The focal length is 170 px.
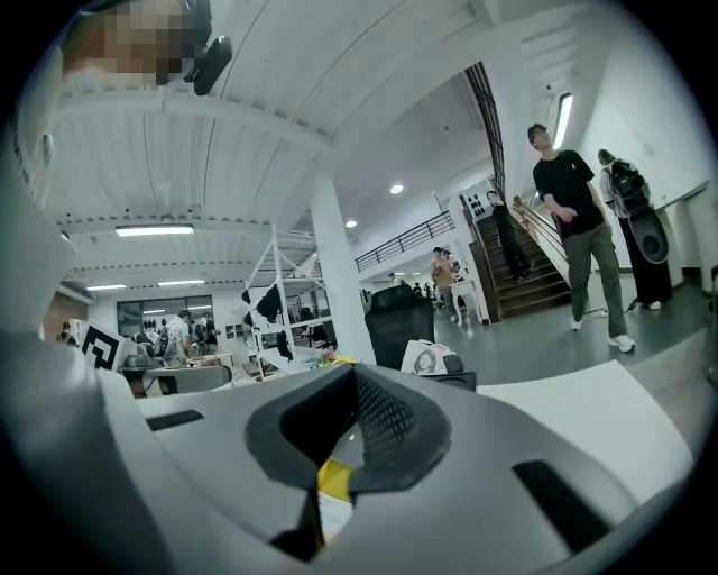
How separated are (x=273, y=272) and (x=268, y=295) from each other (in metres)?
0.96

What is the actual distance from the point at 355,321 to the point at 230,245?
3292mm

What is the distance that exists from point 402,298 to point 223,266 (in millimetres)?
4761

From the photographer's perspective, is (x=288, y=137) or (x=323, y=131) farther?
(x=323, y=131)

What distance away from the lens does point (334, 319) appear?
5.337ft

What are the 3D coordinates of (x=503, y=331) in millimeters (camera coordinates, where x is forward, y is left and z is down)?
(1769, -1897, 625)

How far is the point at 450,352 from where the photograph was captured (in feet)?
3.03

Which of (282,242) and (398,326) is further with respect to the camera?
(282,242)

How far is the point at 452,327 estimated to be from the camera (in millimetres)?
2787

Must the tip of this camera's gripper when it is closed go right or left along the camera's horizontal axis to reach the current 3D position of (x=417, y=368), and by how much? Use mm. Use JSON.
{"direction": "right", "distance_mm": 402}

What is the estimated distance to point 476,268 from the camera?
2.33 meters

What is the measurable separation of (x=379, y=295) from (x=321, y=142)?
5.460 ft

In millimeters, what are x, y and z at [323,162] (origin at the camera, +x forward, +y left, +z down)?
(1691, 382, -1392)

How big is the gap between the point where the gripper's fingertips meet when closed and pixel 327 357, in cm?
105.1

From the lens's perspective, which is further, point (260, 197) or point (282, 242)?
point (260, 197)

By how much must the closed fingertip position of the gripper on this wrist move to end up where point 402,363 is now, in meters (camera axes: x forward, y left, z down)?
(1.002, -0.323, 0.504)

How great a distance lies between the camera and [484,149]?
13.909 feet

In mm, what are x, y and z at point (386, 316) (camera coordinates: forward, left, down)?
(1219, -215, 236)

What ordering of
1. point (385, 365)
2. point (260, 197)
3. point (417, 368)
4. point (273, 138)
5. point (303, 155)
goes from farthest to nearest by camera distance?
point (260, 197) → point (303, 155) → point (273, 138) → point (385, 365) → point (417, 368)

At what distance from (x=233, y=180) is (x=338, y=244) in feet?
5.44

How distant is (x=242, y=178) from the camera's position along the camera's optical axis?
1726mm

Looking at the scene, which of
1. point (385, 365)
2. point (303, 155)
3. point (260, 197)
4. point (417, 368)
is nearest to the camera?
point (417, 368)

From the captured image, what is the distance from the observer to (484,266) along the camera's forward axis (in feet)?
7.48

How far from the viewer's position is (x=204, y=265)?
346.5 centimetres

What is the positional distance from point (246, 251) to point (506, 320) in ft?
17.27

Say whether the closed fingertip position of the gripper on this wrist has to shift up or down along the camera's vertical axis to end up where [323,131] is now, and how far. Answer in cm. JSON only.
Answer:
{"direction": "up", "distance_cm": 170.0}

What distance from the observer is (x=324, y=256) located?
170.6cm
